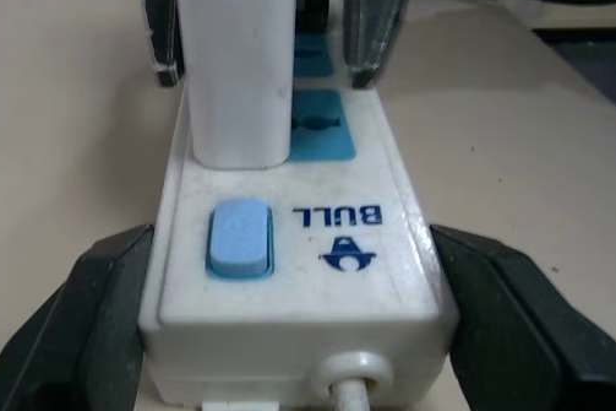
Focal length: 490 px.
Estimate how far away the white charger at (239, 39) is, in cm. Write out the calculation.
Actual span ≈ 2.1 cm
Edges: (181, 39), (293, 39)
Span in pixels = 293 - 181 = 112 px
Depth = focal length · actual span / span in pixels = 490 · 2.1 / 112 = 9.2 cm
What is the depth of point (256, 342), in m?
0.088
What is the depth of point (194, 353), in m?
0.091
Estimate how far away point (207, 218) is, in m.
0.103
